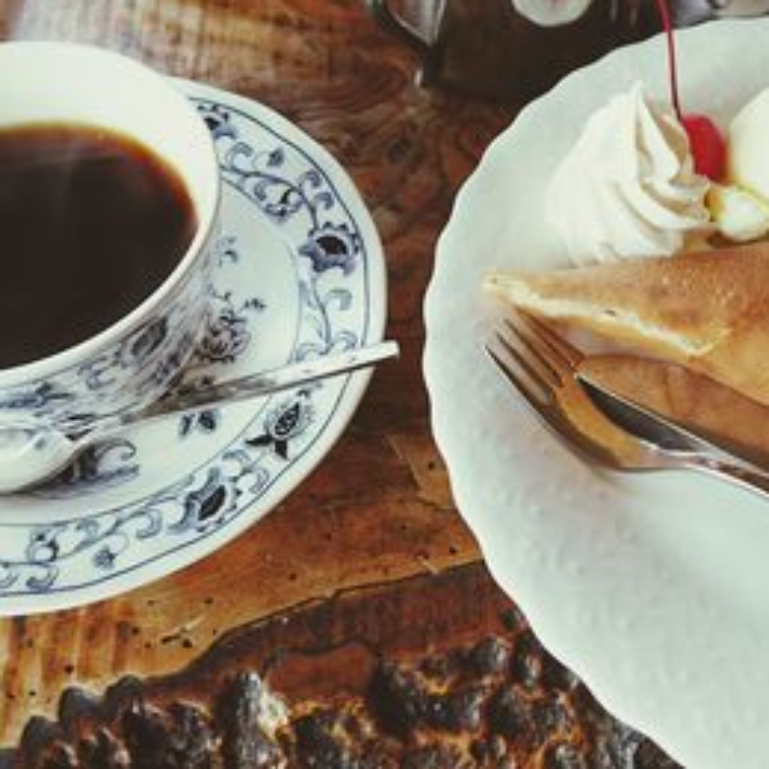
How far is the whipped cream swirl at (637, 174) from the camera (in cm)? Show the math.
Endpoints: (633, 84), (632, 259)
Actual size ≈ 4.6 cm
Size in the image = √((633 − 632)² + (259 − 84)²) = 175 px
Focal length ≈ 1030 px
Depth = focal length × actual size / size in the image = 1030 × 4.6 / 175 = 27.1 cm
